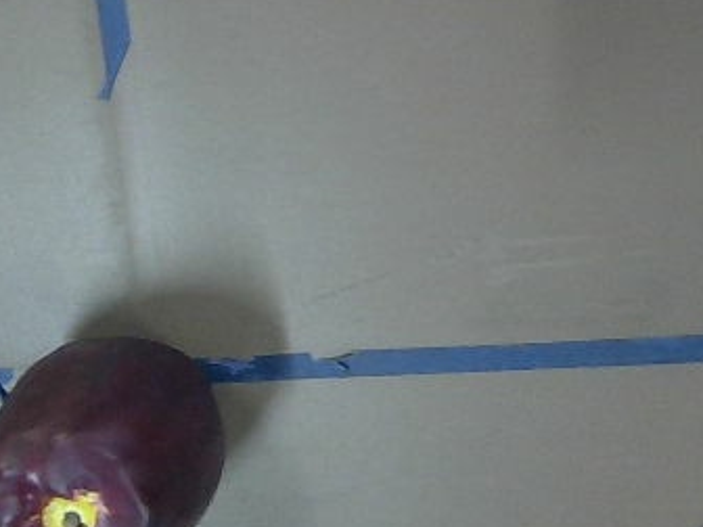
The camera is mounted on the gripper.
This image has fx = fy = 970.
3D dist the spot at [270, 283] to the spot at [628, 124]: 0.13 m
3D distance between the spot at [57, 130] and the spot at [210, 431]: 0.11 m
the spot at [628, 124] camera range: 0.31 m
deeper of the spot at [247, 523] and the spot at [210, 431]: the spot at [247, 523]
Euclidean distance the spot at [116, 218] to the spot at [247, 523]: 0.12 m
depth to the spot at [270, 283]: 0.33 m
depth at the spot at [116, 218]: 0.33 m
